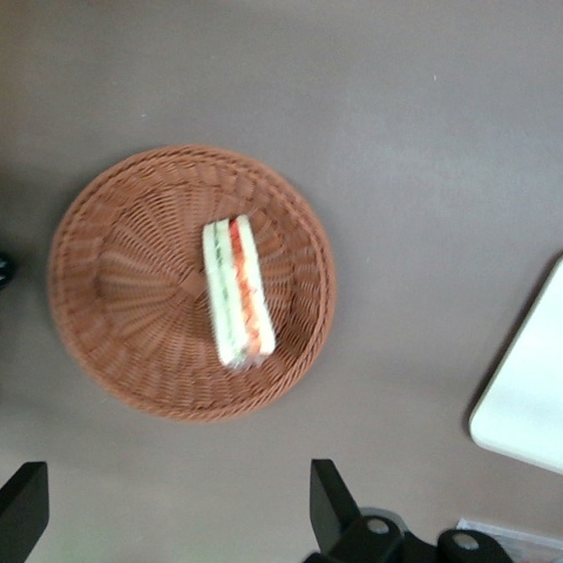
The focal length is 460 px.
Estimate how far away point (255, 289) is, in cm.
42.4
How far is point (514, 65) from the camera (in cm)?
45.3
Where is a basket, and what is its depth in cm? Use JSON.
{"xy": [100, 275], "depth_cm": 49.5}
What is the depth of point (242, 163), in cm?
43.2
